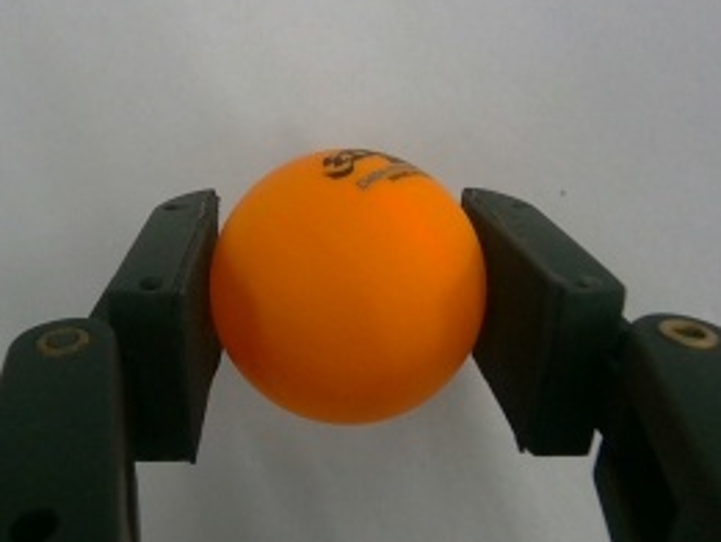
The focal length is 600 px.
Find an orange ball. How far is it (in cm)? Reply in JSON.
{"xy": [349, 272], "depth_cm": 8.4}
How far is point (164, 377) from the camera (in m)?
0.078
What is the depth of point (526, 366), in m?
0.081
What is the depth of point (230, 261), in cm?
9.1
